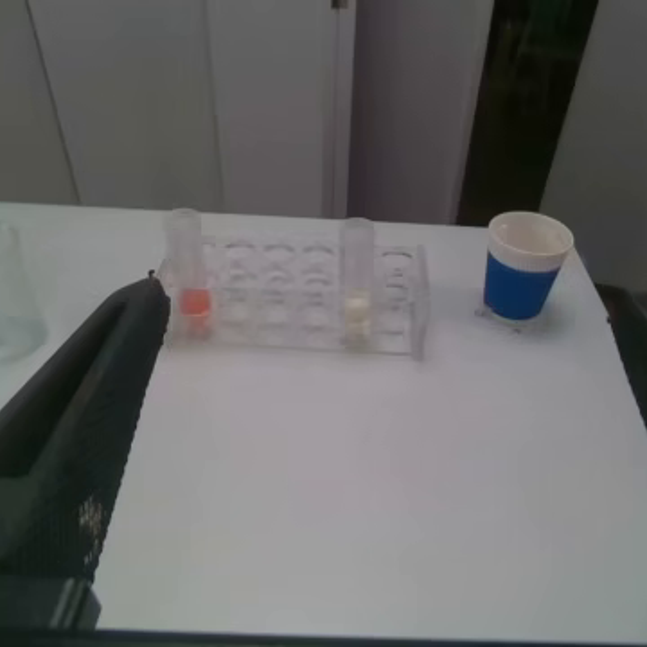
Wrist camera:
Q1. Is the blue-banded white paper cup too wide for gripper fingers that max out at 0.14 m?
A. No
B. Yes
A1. A.

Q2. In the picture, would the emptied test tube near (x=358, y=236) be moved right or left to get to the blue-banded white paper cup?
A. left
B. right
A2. B.

